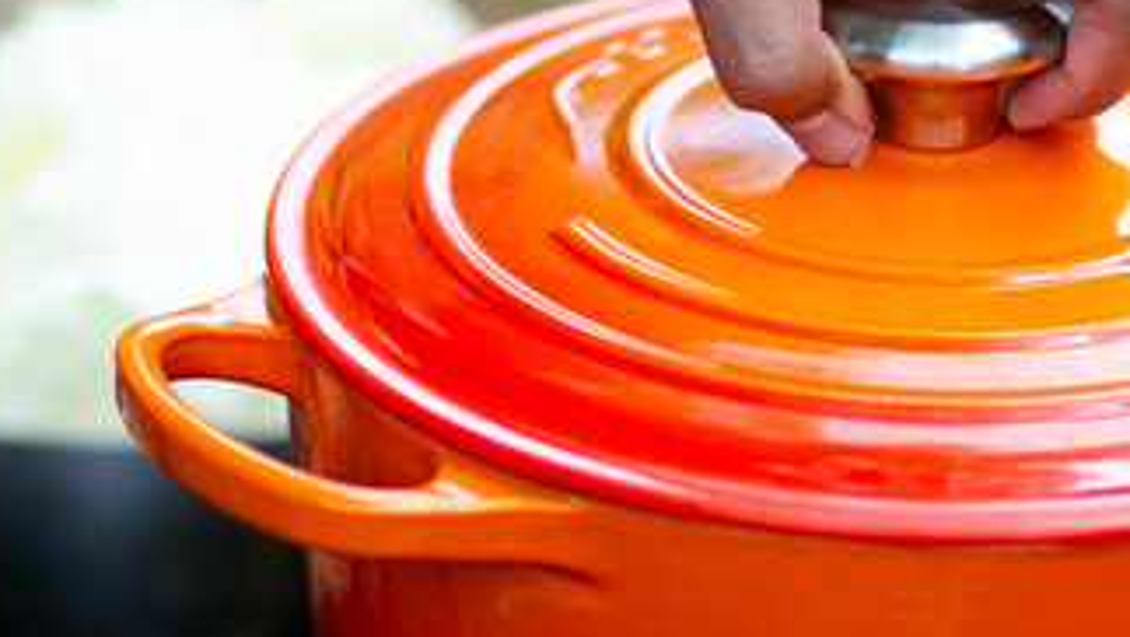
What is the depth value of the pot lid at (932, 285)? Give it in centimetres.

It's roughly 77.2 centimetres from the lens.

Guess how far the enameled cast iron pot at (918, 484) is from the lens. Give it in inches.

Its depth is about 28.9 inches.

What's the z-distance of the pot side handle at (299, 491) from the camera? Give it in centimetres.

It's 74.2 centimetres away.

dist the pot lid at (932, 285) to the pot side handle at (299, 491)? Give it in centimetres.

roughly 11.9 centimetres

